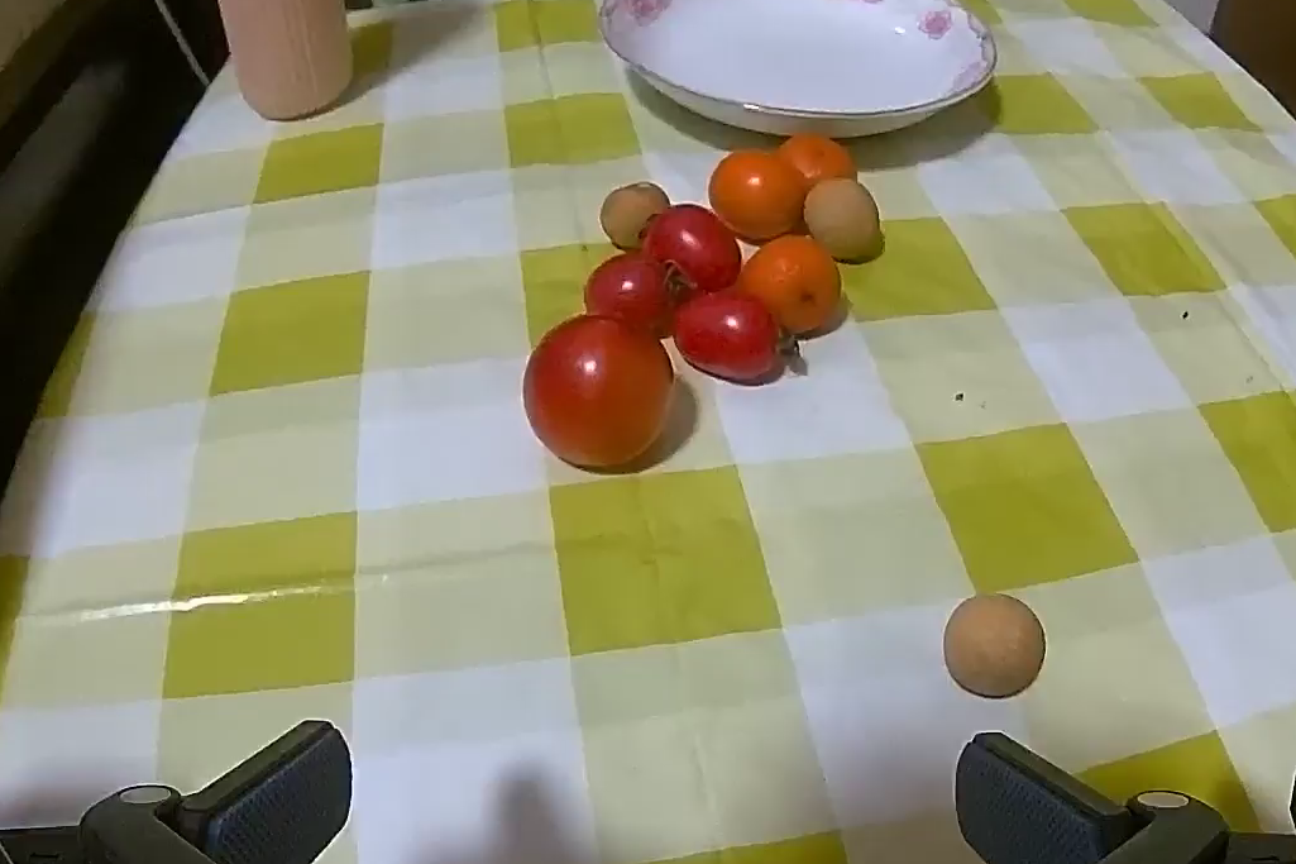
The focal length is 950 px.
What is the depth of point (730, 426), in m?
0.28
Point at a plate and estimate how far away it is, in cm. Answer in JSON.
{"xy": [785, 41], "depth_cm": 42.0}
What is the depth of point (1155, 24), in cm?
45.3
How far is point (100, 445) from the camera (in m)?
0.27
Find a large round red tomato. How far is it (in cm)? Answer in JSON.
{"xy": [596, 383], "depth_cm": 24.9}
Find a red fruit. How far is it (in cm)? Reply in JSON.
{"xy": [687, 235], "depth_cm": 30.1}
